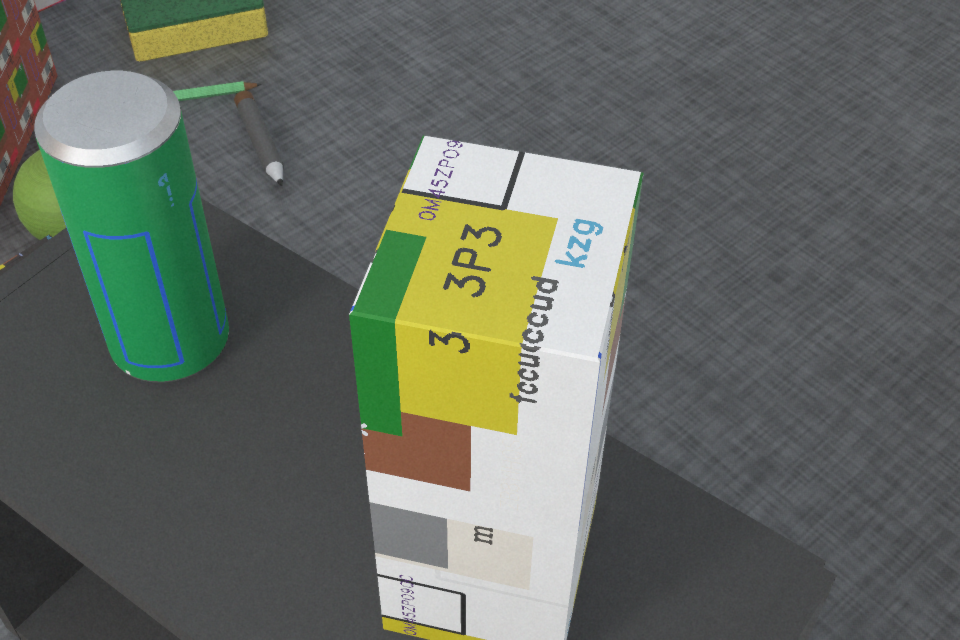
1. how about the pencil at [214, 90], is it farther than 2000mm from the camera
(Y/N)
N
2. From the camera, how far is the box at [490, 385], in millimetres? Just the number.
341
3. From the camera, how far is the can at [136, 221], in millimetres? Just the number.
469
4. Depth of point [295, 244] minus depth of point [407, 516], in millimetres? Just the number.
519
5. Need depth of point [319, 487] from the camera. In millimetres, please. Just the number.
511
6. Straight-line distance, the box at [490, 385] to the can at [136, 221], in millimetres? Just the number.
192
